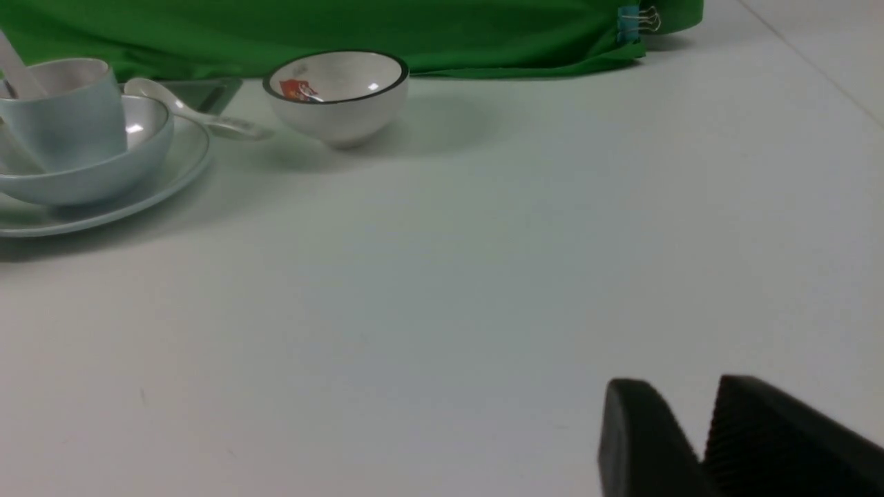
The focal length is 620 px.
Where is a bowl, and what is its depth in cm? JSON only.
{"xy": [348, 111], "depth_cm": 45.0}
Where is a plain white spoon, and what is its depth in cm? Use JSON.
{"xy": [228, 126], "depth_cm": 52.2}
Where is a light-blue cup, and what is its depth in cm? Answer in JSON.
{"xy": [65, 125], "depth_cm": 39.6}
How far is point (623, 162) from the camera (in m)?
0.469
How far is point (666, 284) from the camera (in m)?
0.356
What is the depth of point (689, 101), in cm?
55.0
